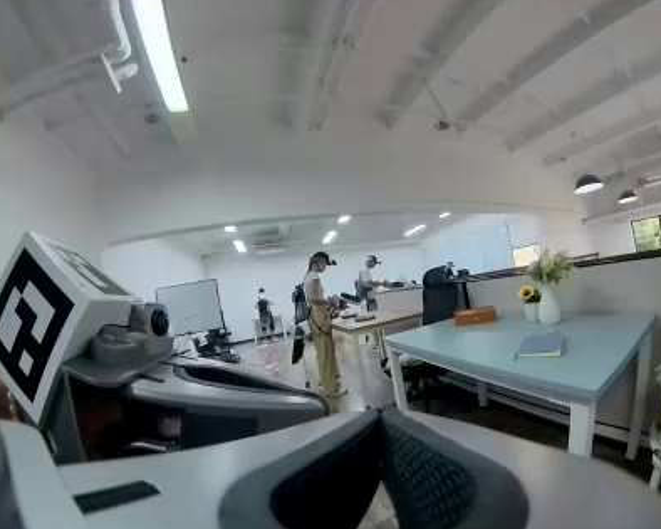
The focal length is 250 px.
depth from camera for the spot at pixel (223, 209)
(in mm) About 3068 millimeters from the camera.
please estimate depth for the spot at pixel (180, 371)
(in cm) The depth is 13.6 centimeters.
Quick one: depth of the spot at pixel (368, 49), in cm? 230.4 centimeters.
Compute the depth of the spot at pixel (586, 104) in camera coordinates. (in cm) I'd estimate 240.8 centimeters.
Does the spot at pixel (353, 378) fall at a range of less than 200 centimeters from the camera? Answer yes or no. no
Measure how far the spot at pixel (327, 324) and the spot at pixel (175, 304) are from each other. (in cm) Around 299.4 centimeters.
